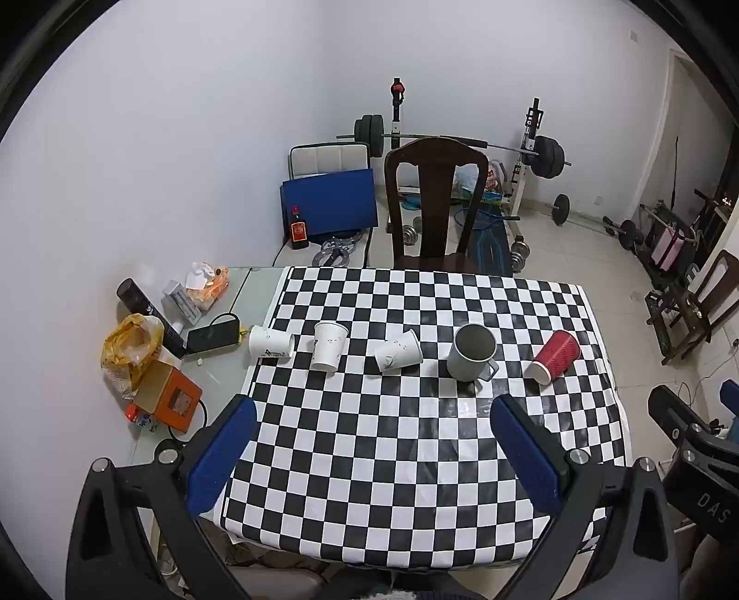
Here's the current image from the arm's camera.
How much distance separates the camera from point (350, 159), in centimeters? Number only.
117.6
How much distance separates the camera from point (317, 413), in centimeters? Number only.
50.8
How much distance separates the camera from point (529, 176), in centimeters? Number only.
194.2
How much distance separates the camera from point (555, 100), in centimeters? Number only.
134.3
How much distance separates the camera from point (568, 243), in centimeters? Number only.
190.2
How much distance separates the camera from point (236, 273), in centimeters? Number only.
76.3
